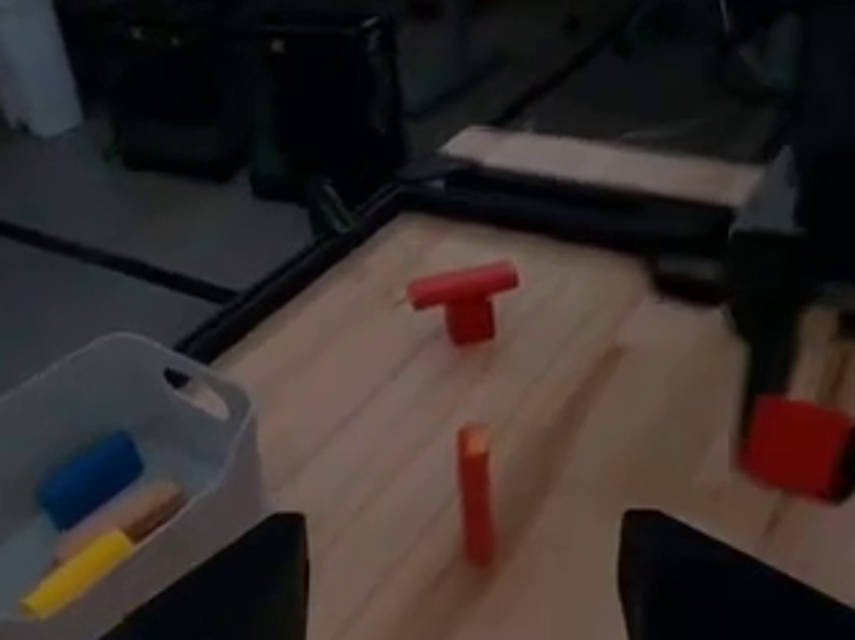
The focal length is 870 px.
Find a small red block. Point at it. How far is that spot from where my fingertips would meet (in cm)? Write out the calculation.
Where the fingertips would meet: at (471, 559), depth ≈ 11.0 cm
Small red block: at (799, 434), depth ≈ 31.4 cm
Forward = object depth - fingertip depth = 31.4 - 11.0 = 20.4 cm
Right of the fingertips ≈ 13.8 cm
Down from the fingertips ≈ -0.9 cm
Total distance = sqrt(forward^2 + right^2 + down^2) = sqrt(20.4^2 + 13.8^2 + (-0.9)^2) = 24.6 cm
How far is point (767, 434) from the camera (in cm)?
31.9
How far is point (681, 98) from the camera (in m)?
3.087
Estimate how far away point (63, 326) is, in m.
2.369
